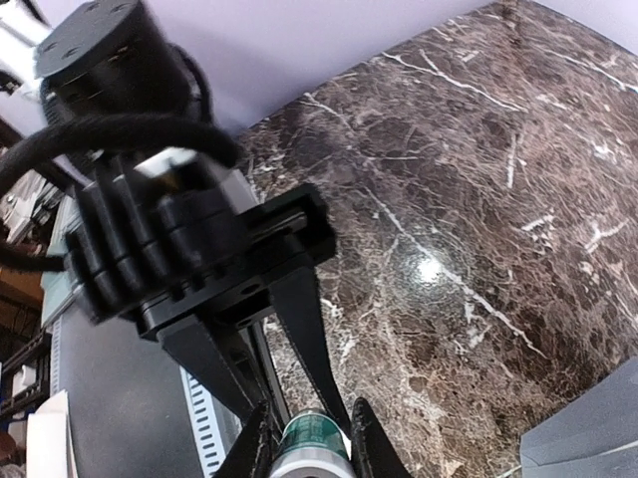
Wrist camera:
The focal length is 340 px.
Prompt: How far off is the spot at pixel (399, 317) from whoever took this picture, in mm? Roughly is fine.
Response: about 320 millimetres

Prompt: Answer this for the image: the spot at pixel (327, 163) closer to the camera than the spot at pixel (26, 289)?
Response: yes

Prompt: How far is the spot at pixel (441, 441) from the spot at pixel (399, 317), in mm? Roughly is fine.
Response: about 127 millimetres

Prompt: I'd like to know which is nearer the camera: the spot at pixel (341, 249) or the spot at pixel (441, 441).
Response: the spot at pixel (441, 441)

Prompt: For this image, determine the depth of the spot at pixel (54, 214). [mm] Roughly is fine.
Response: about 915 millimetres

